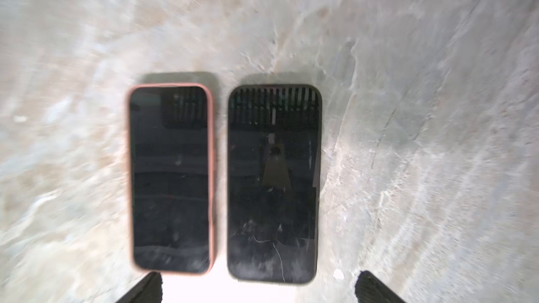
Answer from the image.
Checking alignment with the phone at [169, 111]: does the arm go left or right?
Left!
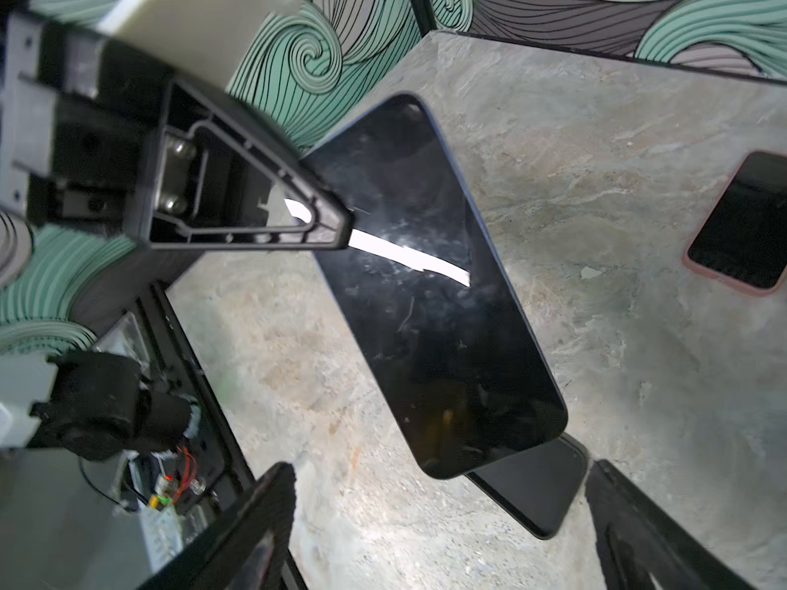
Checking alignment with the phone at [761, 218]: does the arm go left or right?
Right!
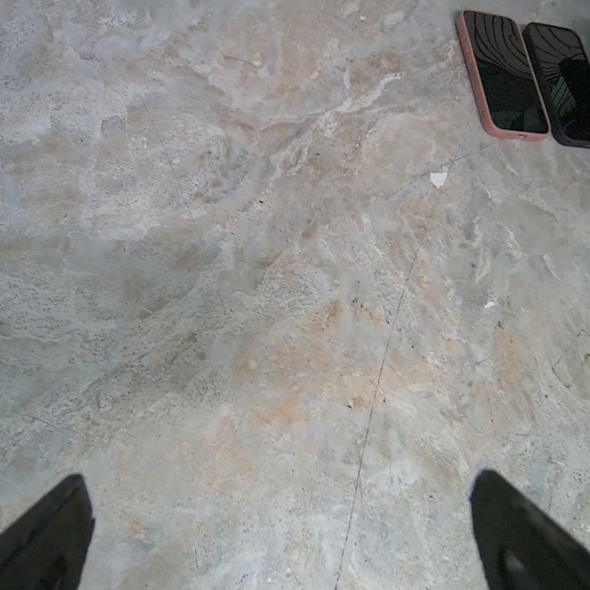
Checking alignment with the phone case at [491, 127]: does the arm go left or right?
Right!
